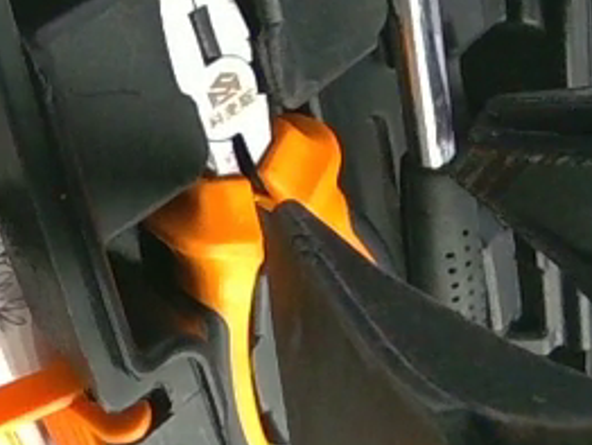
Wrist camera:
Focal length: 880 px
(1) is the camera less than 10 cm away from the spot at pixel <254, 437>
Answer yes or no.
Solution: no
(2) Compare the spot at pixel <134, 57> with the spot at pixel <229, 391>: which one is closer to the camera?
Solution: The spot at pixel <134, 57> is nearer the lens.
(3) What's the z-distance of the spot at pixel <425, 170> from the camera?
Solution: Looks like 20.8 cm.
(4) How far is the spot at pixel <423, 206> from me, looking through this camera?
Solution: Estimated at 21.2 cm.
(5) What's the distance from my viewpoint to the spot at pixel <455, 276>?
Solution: It's 22.4 cm away.
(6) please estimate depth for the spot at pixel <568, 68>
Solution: Somewhere near 22.1 cm.
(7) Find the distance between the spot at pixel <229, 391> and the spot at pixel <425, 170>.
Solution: They're about 7.0 cm apart.
